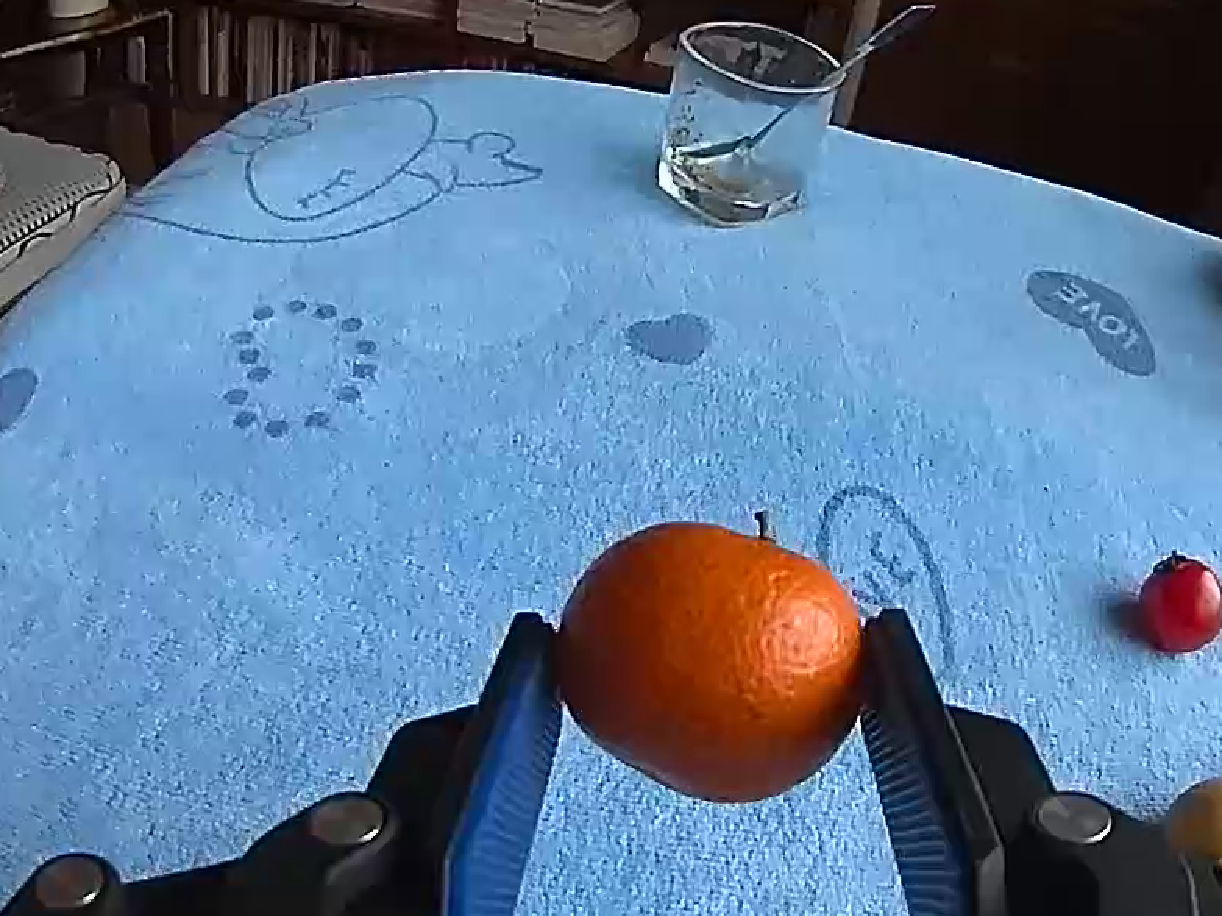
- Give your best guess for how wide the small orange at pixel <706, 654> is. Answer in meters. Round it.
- 0.04 m
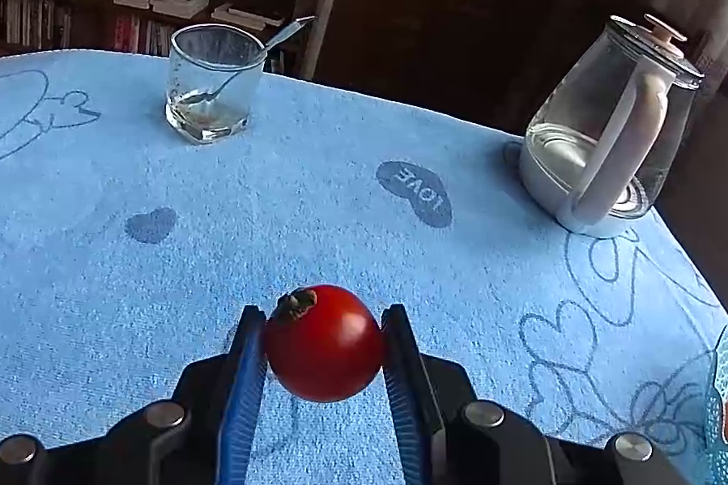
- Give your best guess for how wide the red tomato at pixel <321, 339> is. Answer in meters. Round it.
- 0.03 m
